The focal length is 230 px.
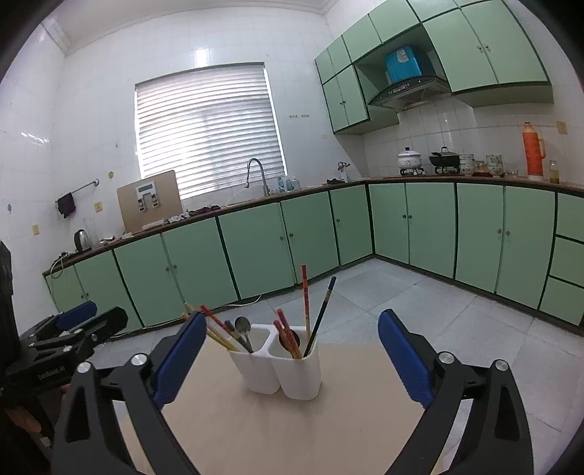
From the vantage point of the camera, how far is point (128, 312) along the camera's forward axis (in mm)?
1406

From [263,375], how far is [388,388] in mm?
223

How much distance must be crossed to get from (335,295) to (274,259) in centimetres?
54.7

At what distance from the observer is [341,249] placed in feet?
6.619

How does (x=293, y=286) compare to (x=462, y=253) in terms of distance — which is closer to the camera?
(x=462, y=253)

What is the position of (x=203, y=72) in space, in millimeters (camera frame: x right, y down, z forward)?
(-925, -1849, 1675)

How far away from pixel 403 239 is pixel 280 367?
174.9 cm

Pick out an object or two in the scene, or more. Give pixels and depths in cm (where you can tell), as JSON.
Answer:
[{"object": "white two-compartment utensil holder", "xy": [281, 369], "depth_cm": 31.3}, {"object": "orange thermos", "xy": [533, 152]}, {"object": "light wooden table", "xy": [292, 431], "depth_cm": 27.3}]

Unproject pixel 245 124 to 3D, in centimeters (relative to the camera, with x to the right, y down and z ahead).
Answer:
(-47.4, -125.6, 198.6)

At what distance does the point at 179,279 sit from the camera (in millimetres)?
1529

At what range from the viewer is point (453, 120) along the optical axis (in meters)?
1.312

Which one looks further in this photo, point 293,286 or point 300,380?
point 293,286

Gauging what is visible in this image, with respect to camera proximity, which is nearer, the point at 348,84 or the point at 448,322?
the point at 448,322

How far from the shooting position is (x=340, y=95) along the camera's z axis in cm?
195.5

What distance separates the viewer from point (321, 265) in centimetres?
194.7

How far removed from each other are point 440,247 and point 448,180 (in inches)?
19.51

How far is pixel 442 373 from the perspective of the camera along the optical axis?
0.064 m

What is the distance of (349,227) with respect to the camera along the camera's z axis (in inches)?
78.94
